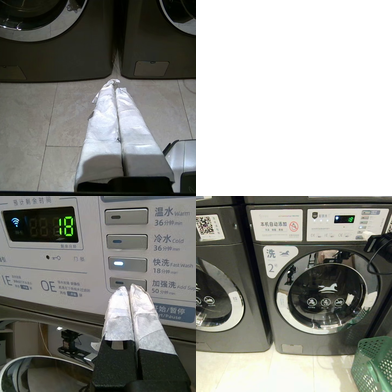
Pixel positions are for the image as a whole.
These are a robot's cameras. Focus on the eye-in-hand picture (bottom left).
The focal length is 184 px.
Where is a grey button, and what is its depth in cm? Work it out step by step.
Location: (127, 282)
Edges: (110, 283), (146, 283)
Apparent size = 146 − 110 = 36 px
Physical size ≈ 3.0 cm
Depth = focal length × physical size ÷ apparent size = 184 × 3.0 ÷ 36 = 15.3 cm
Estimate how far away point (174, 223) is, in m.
0.114
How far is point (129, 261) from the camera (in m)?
0.137
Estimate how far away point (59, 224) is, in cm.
14.7
